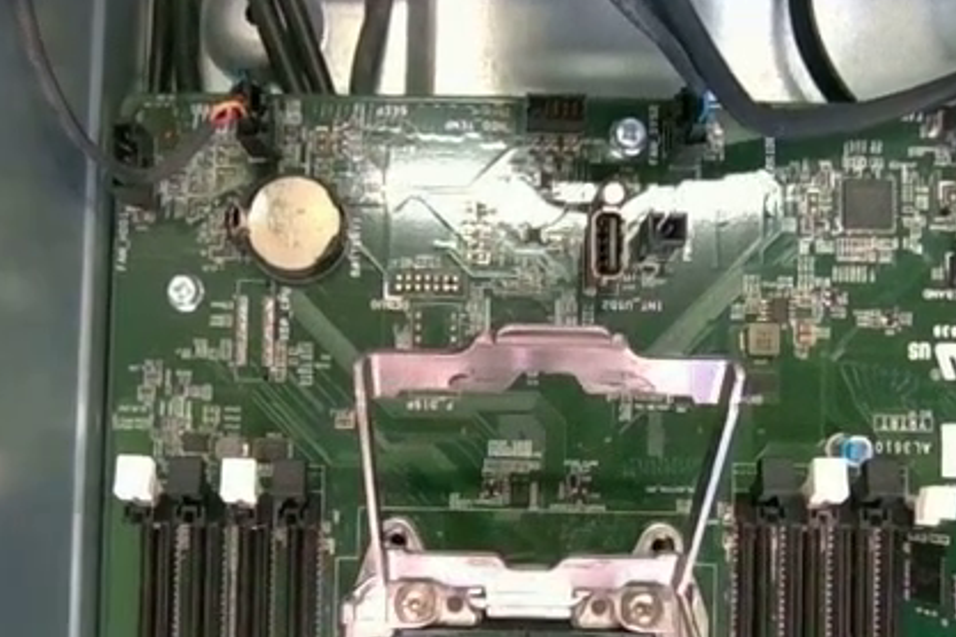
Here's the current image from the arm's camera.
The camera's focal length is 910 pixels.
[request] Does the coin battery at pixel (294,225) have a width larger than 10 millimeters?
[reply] yes
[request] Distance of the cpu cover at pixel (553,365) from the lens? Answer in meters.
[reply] Relative to the camera, the cpu cover at pixel (553,365) sits at a depth of 0.141 meters.
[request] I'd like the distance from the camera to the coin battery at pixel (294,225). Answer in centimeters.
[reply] The range from the camera to the coin battery at pixel (294,225) is 18.9 centimeters.
